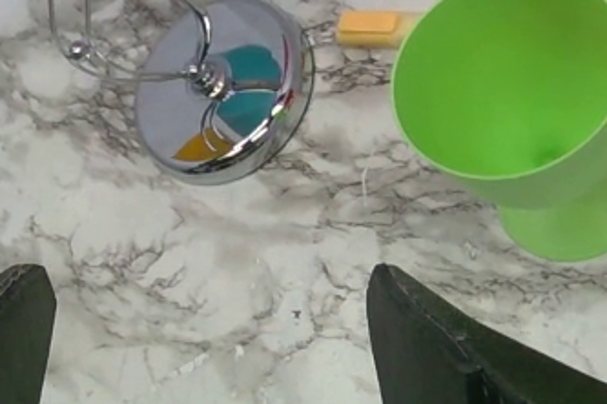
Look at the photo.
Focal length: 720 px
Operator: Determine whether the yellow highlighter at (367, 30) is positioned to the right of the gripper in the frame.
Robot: Yes.
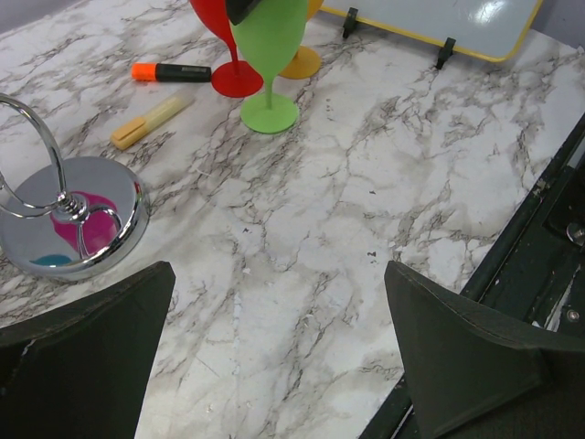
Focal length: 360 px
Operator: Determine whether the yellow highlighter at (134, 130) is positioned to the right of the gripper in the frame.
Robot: No.
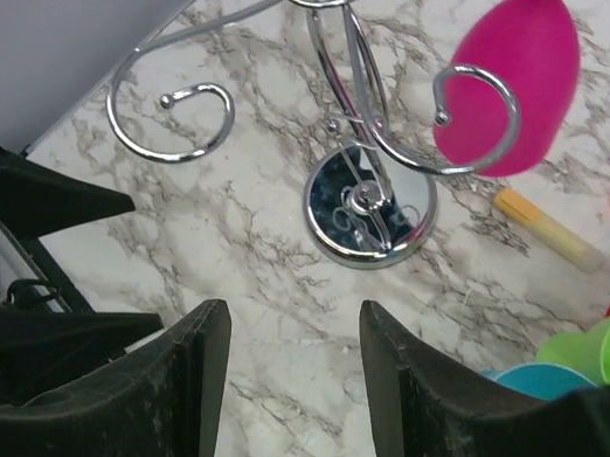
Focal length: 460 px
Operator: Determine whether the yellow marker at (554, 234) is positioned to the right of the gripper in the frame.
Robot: Yes.
